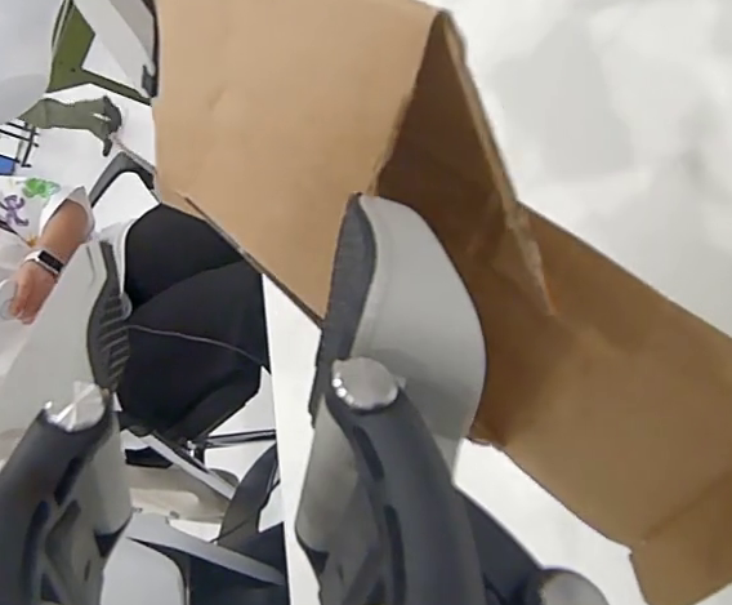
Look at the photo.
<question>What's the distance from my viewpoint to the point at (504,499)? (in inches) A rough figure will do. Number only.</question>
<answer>12</answer>
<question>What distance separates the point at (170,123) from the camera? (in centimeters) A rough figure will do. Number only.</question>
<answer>15</answer>
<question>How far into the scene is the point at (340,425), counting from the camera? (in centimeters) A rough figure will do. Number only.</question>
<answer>8</answer>
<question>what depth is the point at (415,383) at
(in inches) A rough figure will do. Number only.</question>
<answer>4</answer>
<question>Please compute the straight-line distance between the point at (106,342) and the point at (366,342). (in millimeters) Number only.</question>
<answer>43</answer>
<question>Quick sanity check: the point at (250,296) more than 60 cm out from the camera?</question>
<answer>yes</answer>
